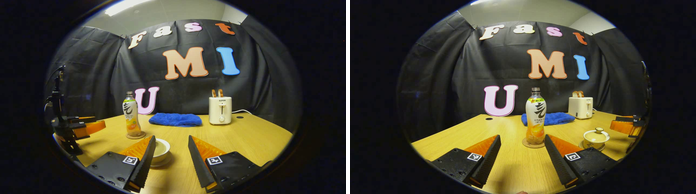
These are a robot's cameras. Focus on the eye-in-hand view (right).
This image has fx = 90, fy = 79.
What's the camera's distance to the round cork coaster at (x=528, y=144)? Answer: roughly 0.250 m
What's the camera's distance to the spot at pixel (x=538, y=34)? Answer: roughly 0.661 m
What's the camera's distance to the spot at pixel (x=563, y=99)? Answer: roughly 0.697 m
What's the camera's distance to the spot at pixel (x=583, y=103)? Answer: roughly 0.448 m
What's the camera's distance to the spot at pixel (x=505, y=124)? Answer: roughly 0.481 m
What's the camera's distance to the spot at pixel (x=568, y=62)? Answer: roughly 0.677 m
